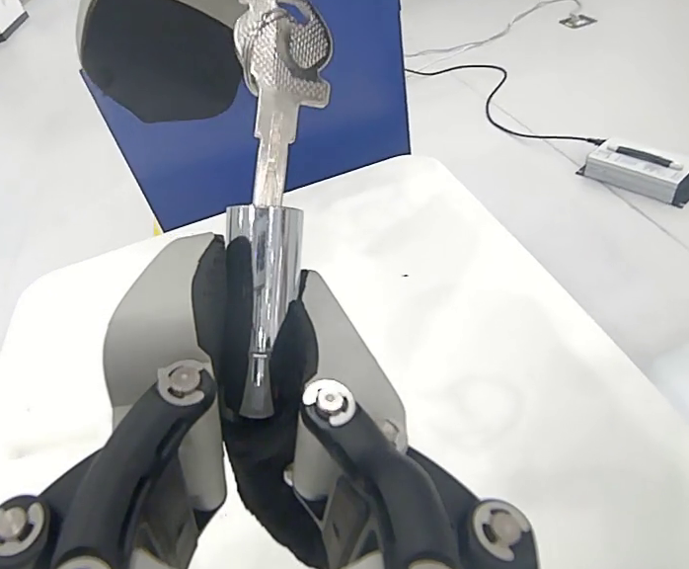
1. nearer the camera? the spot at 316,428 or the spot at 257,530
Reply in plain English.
From the camera's viewpoint, the closer of the spot at 316,428 and the spot at 257,530 is the spot at 316,428.
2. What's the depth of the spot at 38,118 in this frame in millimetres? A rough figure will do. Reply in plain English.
The spot at 38,118 lies at roughly 2817mm from the camera.
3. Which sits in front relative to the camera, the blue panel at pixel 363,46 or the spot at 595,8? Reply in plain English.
Comparing the blue panel at pixel 363,46 and the spot at 595,8, the smaller distance from the camera belongs to the blue panel at pixel 363,46.
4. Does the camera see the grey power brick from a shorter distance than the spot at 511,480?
No.
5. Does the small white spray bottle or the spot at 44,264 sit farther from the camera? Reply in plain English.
This photo doesn't show any small white spray bottle.
